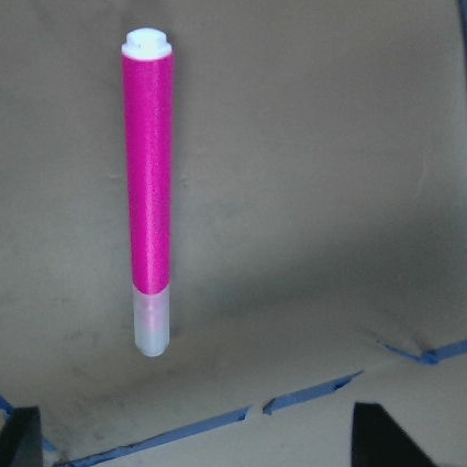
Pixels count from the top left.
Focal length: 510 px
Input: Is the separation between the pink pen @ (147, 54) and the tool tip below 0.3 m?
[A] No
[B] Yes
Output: B
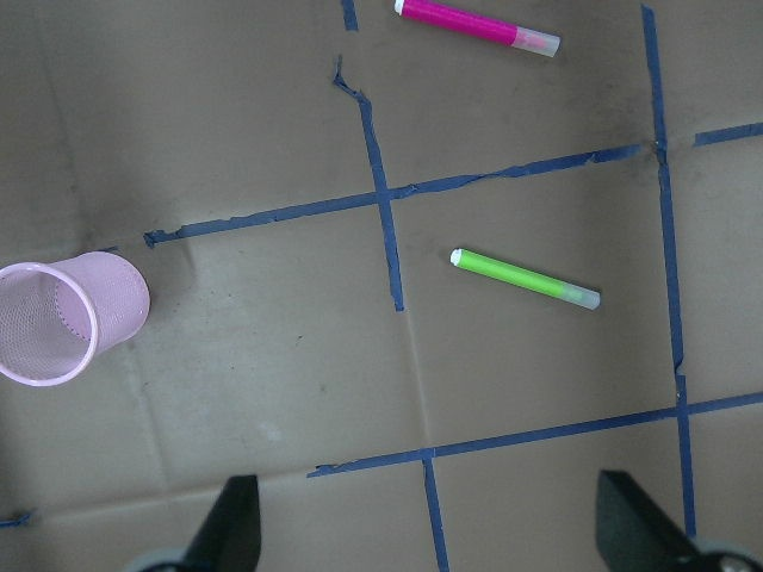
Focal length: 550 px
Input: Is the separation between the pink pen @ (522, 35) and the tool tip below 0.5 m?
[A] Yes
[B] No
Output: A
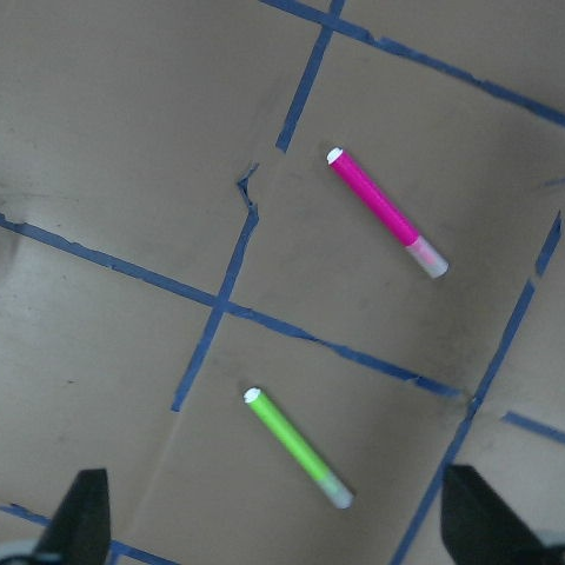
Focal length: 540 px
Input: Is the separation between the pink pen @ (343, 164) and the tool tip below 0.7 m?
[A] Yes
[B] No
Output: A
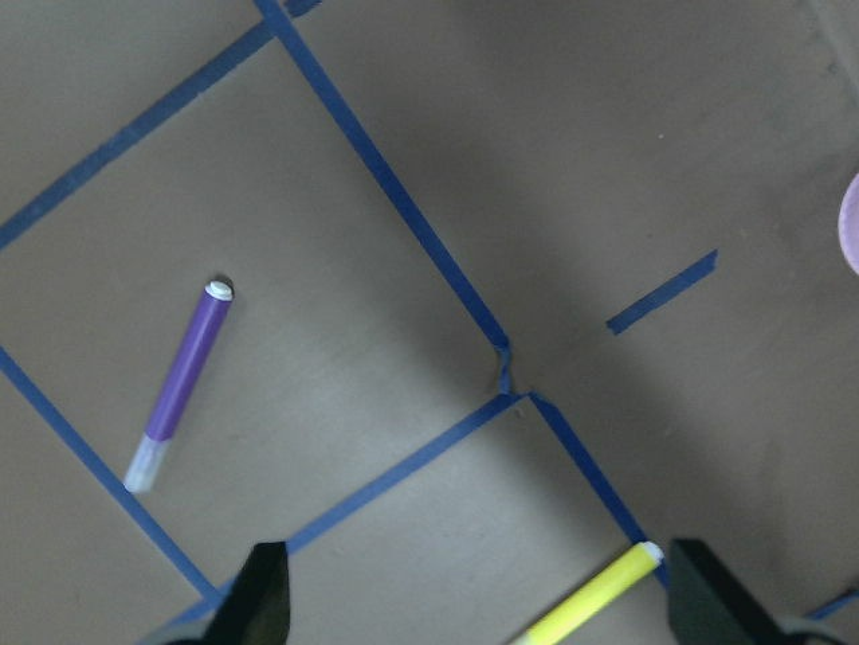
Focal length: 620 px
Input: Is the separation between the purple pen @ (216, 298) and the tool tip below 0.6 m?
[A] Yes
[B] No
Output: A
